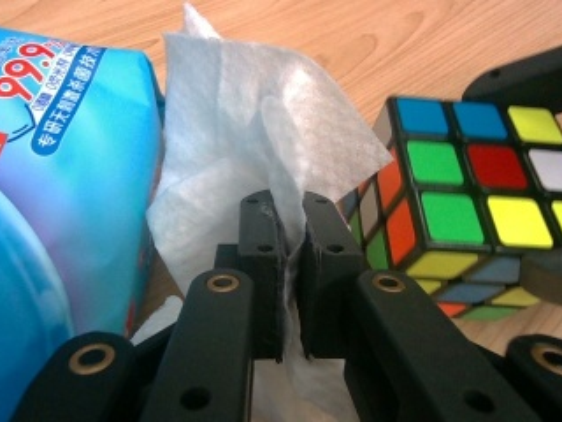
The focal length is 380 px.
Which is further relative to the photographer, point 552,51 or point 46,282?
point 552,51

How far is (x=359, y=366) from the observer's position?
67 millimetres

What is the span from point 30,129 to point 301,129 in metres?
0.064

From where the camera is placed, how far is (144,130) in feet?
0.330

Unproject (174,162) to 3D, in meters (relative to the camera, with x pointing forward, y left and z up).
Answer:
(0.098, 0.028, 0.013)

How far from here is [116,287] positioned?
8.8cm

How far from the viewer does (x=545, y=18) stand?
0.286 metres

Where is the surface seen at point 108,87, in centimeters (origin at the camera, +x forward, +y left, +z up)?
(9.8, 4.6, 3.3)

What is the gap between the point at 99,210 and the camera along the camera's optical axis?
0.280 ft

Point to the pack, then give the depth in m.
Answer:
(7, 194), 0.076 m

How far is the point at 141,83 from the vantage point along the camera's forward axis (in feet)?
0.329

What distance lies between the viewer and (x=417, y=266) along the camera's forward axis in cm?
10.8

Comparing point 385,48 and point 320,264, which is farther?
point 385,48

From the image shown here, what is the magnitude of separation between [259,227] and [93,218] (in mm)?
38

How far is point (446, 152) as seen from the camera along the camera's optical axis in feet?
0.389

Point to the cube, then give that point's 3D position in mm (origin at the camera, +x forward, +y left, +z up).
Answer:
(482,203), at (109, -55, 2)

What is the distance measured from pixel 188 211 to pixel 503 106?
111 mm

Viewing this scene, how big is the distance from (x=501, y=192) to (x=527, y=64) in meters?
0.049

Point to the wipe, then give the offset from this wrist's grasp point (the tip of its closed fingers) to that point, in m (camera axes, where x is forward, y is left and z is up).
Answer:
[253, 150], offset (-0.025, 0.006, 0.022)

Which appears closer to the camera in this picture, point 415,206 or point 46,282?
point 46,282
